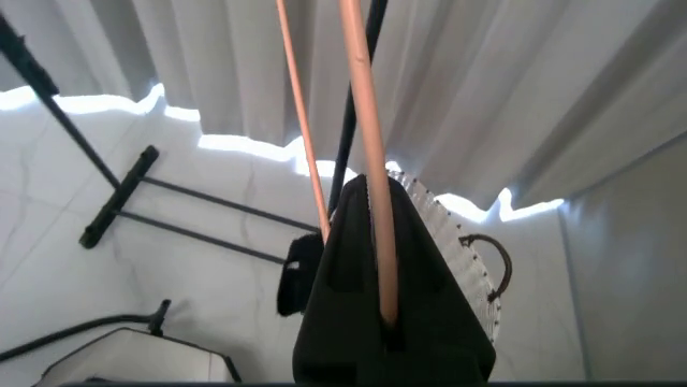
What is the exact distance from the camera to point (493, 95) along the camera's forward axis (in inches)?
37.18

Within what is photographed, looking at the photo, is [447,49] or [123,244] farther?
[123,244]

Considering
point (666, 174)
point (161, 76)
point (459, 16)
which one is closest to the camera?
point (459, 16)

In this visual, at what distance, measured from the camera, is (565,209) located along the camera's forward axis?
136.9 centimetres

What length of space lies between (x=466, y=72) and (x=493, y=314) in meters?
0.605

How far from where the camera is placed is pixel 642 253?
1020 millimetres

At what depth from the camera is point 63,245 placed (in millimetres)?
1055

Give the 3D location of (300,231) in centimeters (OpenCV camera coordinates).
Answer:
(-13.9, 13.2, 118.4)

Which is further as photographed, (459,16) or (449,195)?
(449,195)

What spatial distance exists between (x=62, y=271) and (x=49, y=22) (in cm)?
80.5

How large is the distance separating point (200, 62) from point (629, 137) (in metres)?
1.333

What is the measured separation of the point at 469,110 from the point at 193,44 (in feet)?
2.805

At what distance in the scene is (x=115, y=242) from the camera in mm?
1086

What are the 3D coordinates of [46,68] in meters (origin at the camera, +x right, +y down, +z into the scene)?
(-1.074, -0.453, 1.244)

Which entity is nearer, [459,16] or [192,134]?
[459,16]

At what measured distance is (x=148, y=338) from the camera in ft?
2.350

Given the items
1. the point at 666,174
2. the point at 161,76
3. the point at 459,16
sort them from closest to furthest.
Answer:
the point at 459,16, the point at 666,174, the point at 161,76

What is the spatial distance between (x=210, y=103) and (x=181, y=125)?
20.5 cm

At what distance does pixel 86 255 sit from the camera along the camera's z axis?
1.053m

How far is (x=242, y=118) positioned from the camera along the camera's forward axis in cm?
126.6

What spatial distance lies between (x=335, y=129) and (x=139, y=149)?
2.393ft

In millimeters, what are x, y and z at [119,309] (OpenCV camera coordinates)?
(-641, 337, 990)

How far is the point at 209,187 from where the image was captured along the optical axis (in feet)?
4.031
